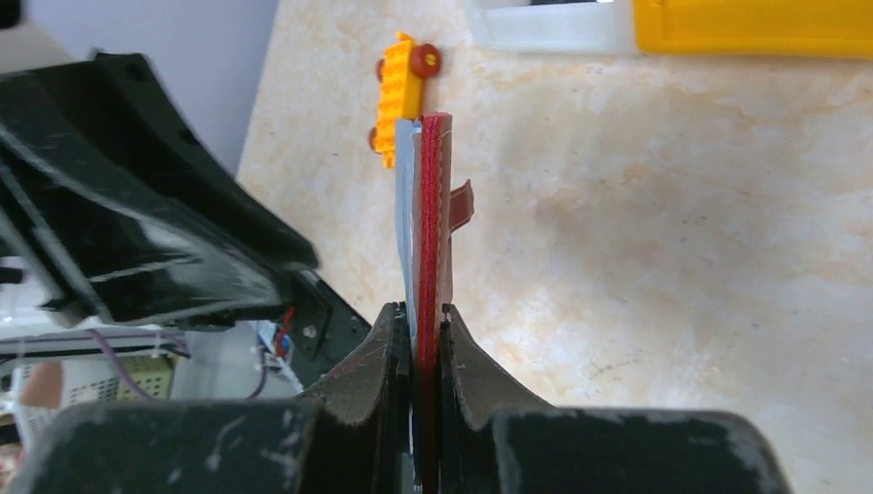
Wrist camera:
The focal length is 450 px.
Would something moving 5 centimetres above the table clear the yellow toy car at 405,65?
Yes.

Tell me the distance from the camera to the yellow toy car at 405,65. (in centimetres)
38.2

